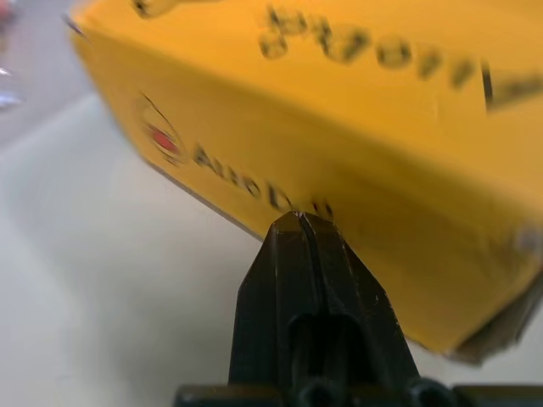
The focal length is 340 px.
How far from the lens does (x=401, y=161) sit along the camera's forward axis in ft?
0.219

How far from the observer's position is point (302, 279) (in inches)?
2.56

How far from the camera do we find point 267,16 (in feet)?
0.323

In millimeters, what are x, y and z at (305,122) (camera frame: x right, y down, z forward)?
(8, -19, 76)

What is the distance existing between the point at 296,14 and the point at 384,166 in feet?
0.188

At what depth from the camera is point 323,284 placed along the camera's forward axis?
0.064 metres

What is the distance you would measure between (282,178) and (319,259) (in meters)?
0.033

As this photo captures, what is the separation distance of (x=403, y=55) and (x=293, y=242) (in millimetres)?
54

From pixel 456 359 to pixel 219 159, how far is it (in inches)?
3.83

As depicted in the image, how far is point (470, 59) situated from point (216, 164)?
0.080 metres

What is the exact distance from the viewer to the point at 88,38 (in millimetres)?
119

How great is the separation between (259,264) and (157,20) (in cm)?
8.7

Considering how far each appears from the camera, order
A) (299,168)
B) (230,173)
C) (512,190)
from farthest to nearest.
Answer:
(230,173), (299,168), (512,190)

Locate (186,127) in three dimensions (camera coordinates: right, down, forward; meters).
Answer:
(-0.029, -0.026, 0.114)

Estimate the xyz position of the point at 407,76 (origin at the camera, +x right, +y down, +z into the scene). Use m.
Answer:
(0.032, -0.030, 0.078)

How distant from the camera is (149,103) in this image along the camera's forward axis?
4.73 inches

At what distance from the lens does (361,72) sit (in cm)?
8.0

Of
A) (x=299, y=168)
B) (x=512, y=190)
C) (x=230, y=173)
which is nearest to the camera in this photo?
(x=512, y=190)

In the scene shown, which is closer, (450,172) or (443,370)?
(450,172)

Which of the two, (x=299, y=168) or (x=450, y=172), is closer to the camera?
(x=450, y=172)

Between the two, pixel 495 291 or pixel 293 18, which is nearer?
pixel 495 291

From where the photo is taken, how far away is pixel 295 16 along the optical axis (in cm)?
9.7

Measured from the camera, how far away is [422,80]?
7.7 cm
